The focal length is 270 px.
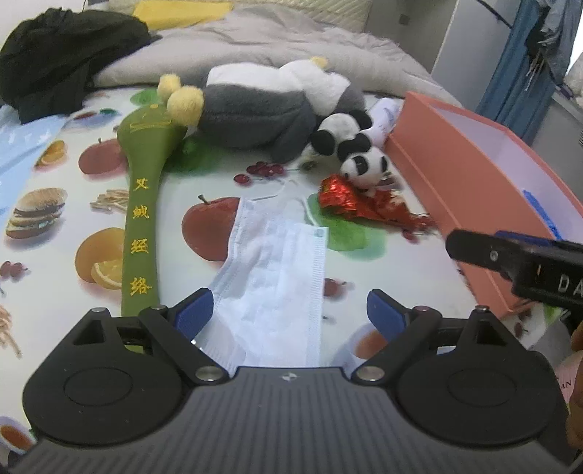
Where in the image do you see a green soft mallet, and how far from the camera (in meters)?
[140,204], 0.223 meters

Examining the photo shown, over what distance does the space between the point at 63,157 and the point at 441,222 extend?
54.7cm

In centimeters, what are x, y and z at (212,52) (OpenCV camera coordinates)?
(-18.0, -40.4, 51.1)

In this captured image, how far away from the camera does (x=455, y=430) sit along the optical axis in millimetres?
36

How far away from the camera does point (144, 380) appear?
0.051m

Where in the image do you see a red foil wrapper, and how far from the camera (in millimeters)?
(349, 201), 301 millimeters

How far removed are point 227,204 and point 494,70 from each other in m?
2.611

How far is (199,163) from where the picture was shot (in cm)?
32.9

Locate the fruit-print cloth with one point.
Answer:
(54,175)

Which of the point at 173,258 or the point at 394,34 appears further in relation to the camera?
the point at 394,34

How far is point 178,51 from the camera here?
51.0 cm

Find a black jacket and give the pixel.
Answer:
[54, 54]

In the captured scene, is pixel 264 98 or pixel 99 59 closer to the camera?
pixel 264 98

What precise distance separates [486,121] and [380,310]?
53.1 cm

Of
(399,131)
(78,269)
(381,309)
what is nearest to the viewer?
(381,309)

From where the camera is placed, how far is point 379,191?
1.021 ft

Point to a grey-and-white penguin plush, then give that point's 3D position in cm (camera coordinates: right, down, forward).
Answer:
[254,109], at (-4.1, -13.5, 28.7)

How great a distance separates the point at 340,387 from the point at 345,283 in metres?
0.193

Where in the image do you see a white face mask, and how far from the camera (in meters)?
(276,269), 0.235 meters

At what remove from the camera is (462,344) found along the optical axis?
66mm

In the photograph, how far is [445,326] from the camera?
8.2 centimetres

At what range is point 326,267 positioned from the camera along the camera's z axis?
0.253 meters

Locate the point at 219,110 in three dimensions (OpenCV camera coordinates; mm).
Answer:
(-77, -129, 271)
